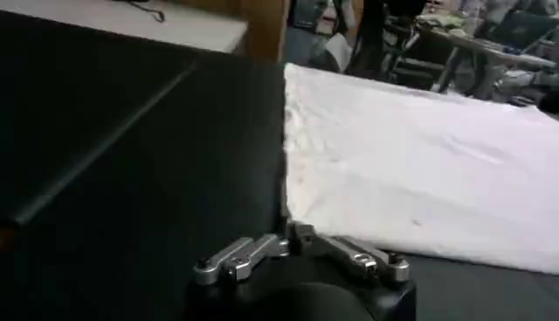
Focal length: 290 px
What's the range from the camera to point (454, 225)?
0.266 meters
is point (514, 170) nearer to camera compared to point (401, 244)
no
How far away does point (526, 278) sit from the point where this was shot?
0.227 meters
Please tell me the depth of point (355, 174) as seen from the camera.
0.308 meters
